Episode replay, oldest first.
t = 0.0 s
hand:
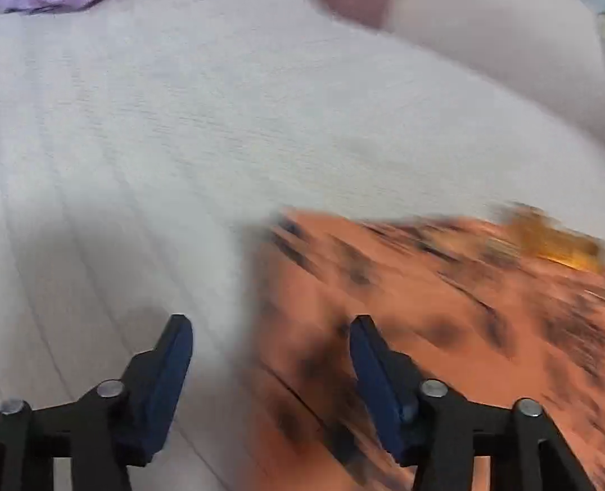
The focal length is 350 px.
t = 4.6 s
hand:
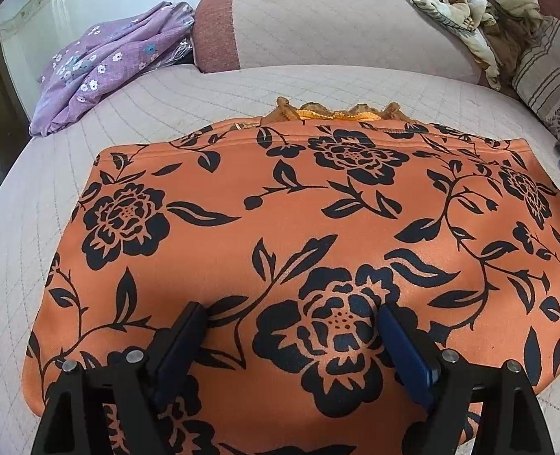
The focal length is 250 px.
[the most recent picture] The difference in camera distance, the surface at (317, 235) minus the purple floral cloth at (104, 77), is -22.4 cm.
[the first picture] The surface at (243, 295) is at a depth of 16.1 cm.
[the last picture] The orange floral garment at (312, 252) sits 13.3 cm from the camera.
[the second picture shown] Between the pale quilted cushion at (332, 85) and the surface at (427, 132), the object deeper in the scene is the pale quilted cushion at (332, 85).
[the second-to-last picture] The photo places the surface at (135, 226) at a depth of 16.3 cm.
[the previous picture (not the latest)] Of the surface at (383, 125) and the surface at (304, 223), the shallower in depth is the surface at (304, 223).
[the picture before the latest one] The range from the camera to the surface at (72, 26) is 23.0 cm.
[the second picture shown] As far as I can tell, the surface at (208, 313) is 11.5 cm from the camera.
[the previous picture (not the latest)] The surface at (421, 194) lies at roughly 22.9 cm from the camera.
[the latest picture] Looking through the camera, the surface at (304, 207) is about 15.3 cm away.
